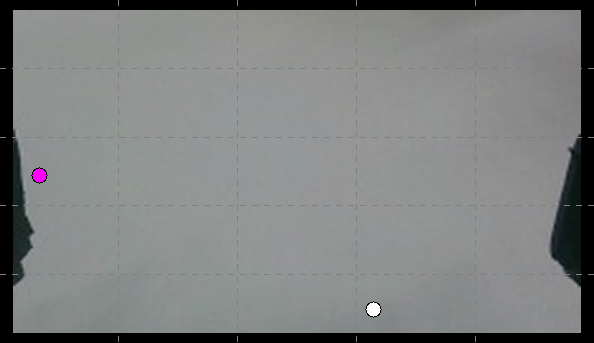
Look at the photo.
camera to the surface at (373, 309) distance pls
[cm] 16.9 cm
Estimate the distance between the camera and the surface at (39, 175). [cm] 19.7 cm
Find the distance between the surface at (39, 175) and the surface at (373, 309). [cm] 13.0 cm
